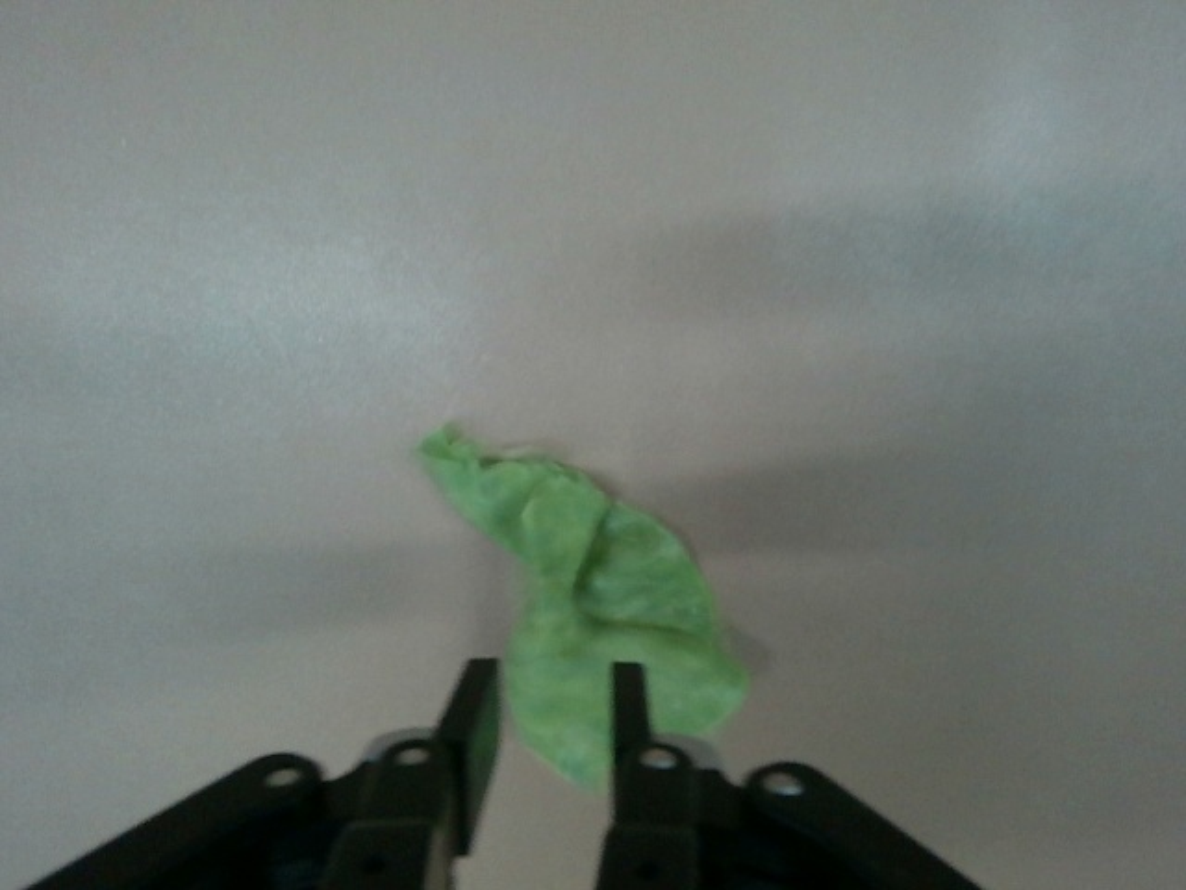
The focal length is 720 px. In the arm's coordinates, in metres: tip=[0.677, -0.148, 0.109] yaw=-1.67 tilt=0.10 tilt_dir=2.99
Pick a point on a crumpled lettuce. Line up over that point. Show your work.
Crumpled lettuce: at (597, 575)
Spot straight below the gripper: (572, 568)
Error right in the picture ≈ 0.009 m
Error up in the picture ≈ -0.004 m
Picture right, in the arm's axes = (cos(yaw), sin(yaw)) = (cos(-1.67), sin(-1.67)) = (-0.099, -0.995)
Picture up, in the arm's axes = (-sin(yaw), cos(yaw)) = (0.995, -0.099)
Move = error right · picture right + error up · picture up = 0.009 · (-0.099, -0.995) + (-0.004) · (0.995, -0.099) = (-0.005, -0.009) m
New position = tip + move = (0.677, -0.148) + (-0.005, -0.009) = (0.672, -0.157) m
Distance to move = √((-0.005)² + (-0.009)²) = 0.010 m
Already lined up (within 0.02 m)? 0.010 < 0.02, so yes
